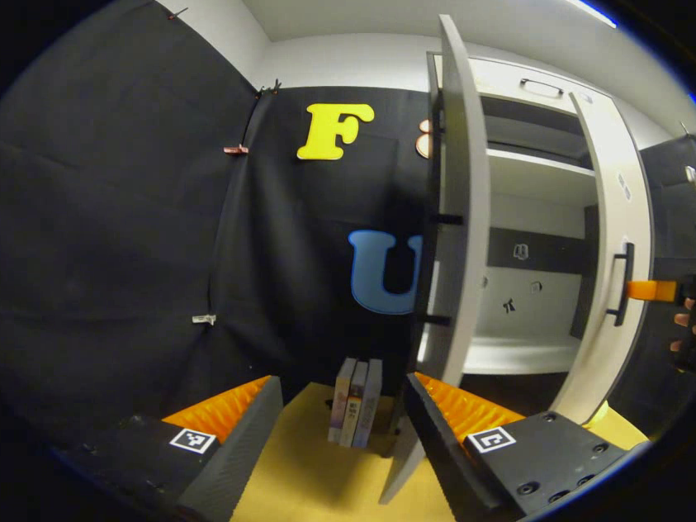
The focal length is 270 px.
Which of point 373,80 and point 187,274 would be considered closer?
point 187,274

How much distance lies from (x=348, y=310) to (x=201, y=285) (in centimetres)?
53.6

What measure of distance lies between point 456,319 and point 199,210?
0.847m

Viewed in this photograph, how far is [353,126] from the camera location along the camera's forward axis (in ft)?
3.066

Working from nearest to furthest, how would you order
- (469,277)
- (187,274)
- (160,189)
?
1. (469,277)
2. (160,189)
3. (187,274)

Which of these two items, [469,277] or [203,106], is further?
[203,106]

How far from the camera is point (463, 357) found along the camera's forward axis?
19.2 centimetres

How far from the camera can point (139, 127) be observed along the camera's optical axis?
1.419 ft

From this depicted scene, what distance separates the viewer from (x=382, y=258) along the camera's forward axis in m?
0.922

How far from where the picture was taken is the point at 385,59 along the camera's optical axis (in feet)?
3.131

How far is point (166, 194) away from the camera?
0.605 metres

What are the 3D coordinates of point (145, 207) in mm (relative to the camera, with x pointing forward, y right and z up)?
(540, -540, 158)

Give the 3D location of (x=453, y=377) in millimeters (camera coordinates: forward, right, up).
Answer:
(192, 90, -113)

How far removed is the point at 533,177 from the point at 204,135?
979 millimetres

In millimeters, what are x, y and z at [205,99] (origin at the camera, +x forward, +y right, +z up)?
(630, -477, 613)

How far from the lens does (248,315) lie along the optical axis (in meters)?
0.928

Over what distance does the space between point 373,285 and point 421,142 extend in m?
0.646

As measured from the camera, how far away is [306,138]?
3.151ft

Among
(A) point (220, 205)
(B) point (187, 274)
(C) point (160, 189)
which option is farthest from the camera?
(A) point (220, 205)

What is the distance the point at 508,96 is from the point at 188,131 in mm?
886

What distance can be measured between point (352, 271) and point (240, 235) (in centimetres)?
44.2

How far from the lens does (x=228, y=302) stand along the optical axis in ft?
2.966

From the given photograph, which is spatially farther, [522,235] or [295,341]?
[295,341]
